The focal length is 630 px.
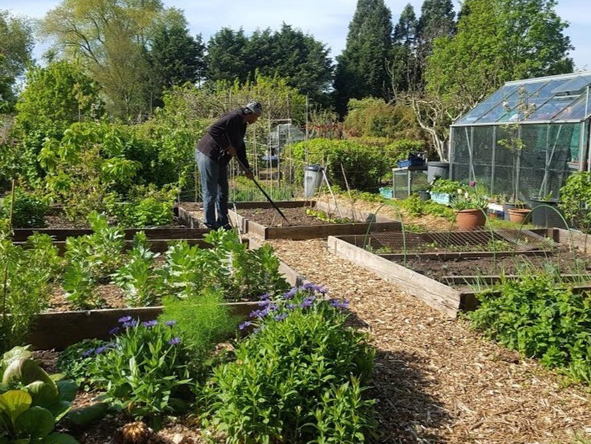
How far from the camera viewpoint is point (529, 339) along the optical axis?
4189 millimetres

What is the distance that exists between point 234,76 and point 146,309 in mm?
38432

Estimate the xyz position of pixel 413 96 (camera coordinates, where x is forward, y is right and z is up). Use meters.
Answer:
(20.93, 3.92, 4.16)

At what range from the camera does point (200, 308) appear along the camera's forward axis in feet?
12.1

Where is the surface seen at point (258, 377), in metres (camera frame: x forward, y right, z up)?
(2.89, -0.17, -0.72)

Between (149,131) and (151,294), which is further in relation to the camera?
(149,131)

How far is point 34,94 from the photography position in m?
22.6

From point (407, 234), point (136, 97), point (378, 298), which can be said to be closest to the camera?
point (378, 298)

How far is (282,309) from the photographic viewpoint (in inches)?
143

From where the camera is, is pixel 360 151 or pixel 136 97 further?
pixel 136 97

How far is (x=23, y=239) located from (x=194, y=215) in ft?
9.58

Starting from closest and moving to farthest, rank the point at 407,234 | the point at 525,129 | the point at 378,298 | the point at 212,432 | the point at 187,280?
1. the point at 212,432
2. the point at 187,280
3. the point at 378,298
4. the point at 407,234
5. the point at 525,129

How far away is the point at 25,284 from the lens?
144 inches

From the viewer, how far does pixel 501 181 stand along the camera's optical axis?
1309 cm

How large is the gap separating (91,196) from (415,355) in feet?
19.6

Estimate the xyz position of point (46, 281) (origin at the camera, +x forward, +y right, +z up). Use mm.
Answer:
(4413, -1762, -421)

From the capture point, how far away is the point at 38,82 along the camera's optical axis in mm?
22552

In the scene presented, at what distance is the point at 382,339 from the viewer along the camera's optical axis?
4551 mm

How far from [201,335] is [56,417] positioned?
884mm

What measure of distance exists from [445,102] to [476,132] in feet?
24.1

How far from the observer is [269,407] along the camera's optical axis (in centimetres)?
284

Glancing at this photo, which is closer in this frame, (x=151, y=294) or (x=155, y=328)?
(x=155, y=328)

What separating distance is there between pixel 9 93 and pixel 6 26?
1658cm
